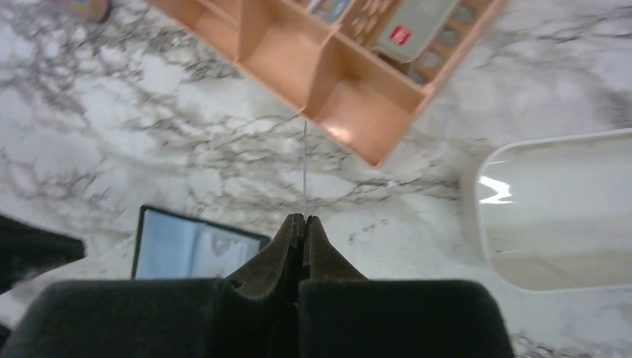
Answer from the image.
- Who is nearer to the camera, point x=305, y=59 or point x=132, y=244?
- point x=305, y=59
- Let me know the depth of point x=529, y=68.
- about 28.1 cm
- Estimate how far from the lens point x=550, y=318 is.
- about 28.1 cm
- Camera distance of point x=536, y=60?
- about 28.0 cm
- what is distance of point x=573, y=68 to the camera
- about 27.4 cm
